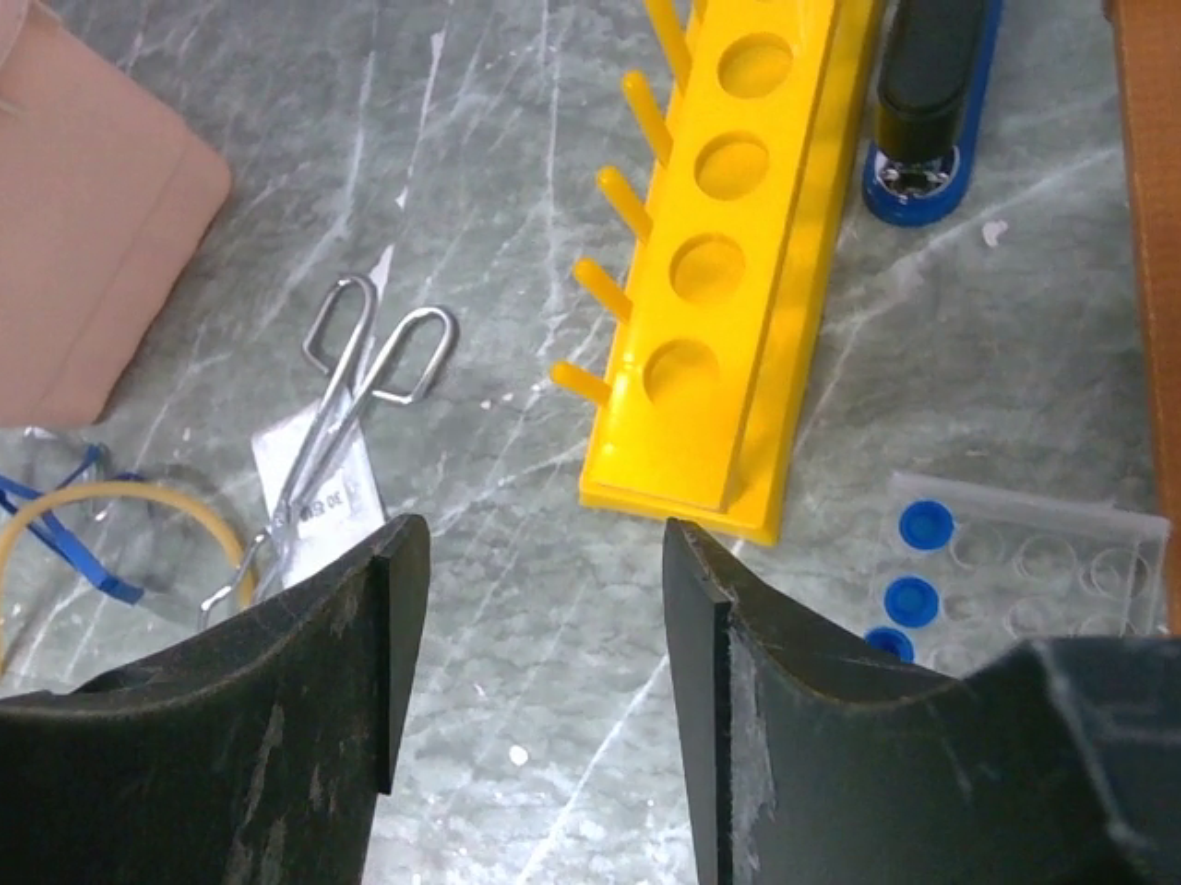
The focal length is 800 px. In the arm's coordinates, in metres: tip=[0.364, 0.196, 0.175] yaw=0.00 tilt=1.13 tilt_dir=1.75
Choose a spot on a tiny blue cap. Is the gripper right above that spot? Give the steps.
Tiny blue cap: at (927, 517)
Going straight down, the gripper lands at: (721, 582)
Error right in the image ~ 0.070 m
Error up in the image ~ 0.011 m
Image right, in the arm's axes = (cos(yaw), sin(yaw)) = (cos(0.00), sin(0.00)) = (1.000, 0.000)
Image up, in the arm's axes = (-sin(yaw), cos(yaw)) = (0.000, 1.000)
Move = error right * image right + error up * image up = 0.070 * (1.000, 0.000) + 0.011 * (0.000, 1.000) = (0.070, 0.011) m
Goal = tip + move = (0.364, 0.196) + (0.070, 0.011) = (0.434, 0.207) m
Distance to move = sqrt(0.070**2 + 0.011**2) = 0.071 m
Lined up (within 0.02 m)? 0.071 >= 0.02, so no
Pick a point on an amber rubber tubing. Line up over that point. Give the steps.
Amber rubber tubing: at (96, 489)
Going straight down, the gripper lands at: (721, 582)
Error right in the image ~ -0.294 m
Error up in the image ~ 0.048 m
Image right, in the arm's axes = (cos(yaw), sin(yaw)) = (cos(0.00), sin(0.00)) = (1.000, 0.000)
Image up, in the arm's axes = (-sin(yaw), cos(yaw)) = (0.000, 1.000)
Move = error right * image right + error up * image up = -0.294 * (1.000, 0.000) + 0.048 * (0.000, 1.000) = (-0.294, 0.048) m
Goal = tip + move = (0.364, 0.196) + (-0.294, 0.048) = (0.070, 0.244) m
Distance to move = sqrt((-0.294)**2 + 0.048**2) = 0.298 m
Lined up to begin with (within 0.02 m)? 0.298 >= 0.02, so no
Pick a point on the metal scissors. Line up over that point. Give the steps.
Metal scissors: at (357, 386)
Going straight down, the gripper lands at: (721, 582)
Error right in the image ~ -0.168 m
Error up in the image ~ 0.094 m
Image right, in the arm's axes = (cos(yaw), sin(yaw)) = (cos(0.00), sin(0.00)) = (1.000, 0.000)
Image up, in the arm's axes = (-sin(yaw), cos(yaw)) = (0.000, 1.000)
Move = error right * image right + error up * image up = -0.168 * (1.000, 0.000) + 0.094 * (0.000, 1.000) = (-0.168, 0.094) m
Goal = tip + move = (0.364, 0.196) + (-0.168, 0.094) = (0.196, 0.290) m
Distance to move = sqrt((-0.168)**2 + 0.094**2) = 0.193 m
Lined up to begin with (within 0.02 m)? 0.193 >= 0.02, so no
